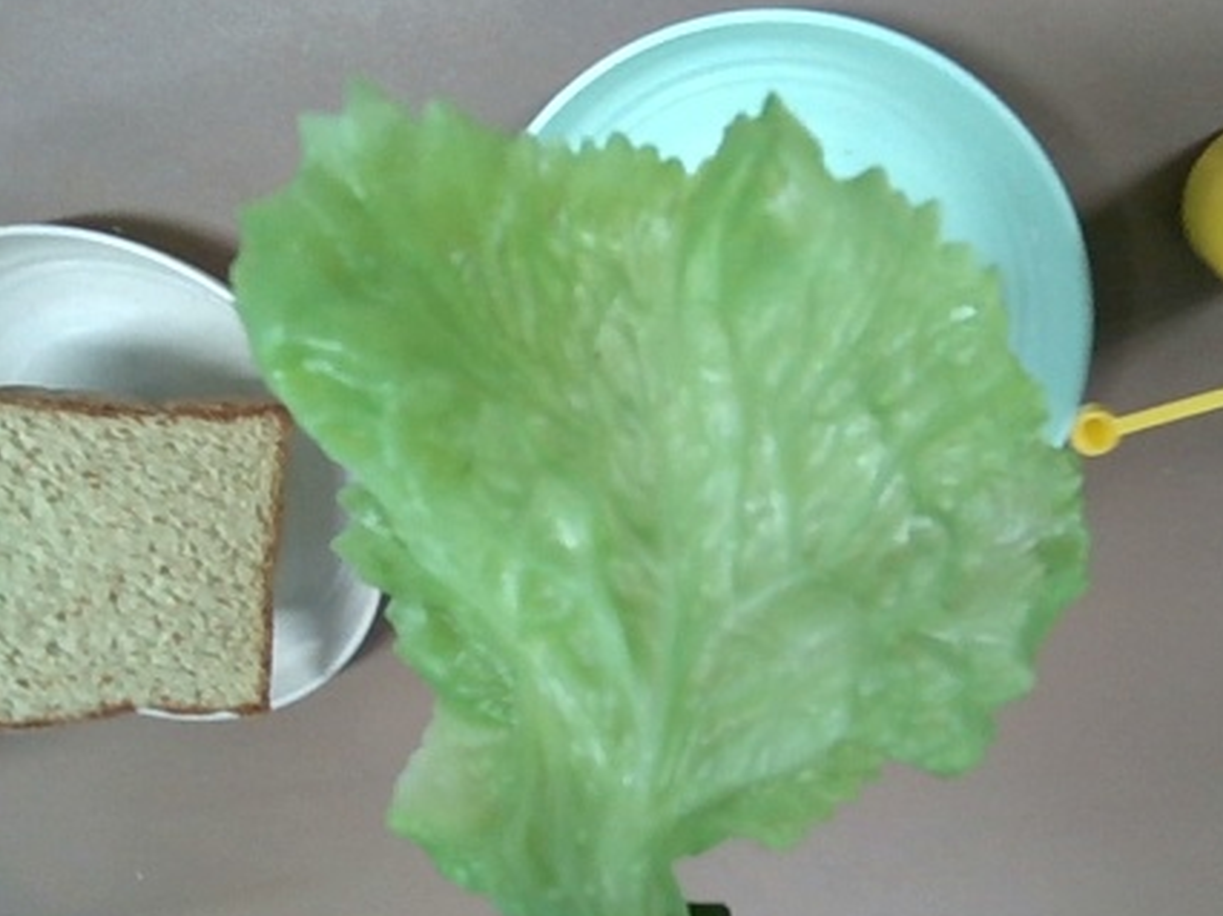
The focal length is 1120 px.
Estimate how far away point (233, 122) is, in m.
0.36
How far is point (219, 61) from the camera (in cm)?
35.0
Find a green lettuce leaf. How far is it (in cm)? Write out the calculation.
Pixel: (716, 506)
Opposite edges: (363, 572), (1026, 376)
Size in pixels = sqrt((1026 - 363)^2 + (572 - 376)^2) = 691 px
Actual size ≈ 8.7 cm
Depth = focal length * actual size / size in pixels = 1120 * 8.7 / 691 = 14.1 cm
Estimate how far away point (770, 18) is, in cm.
30.5
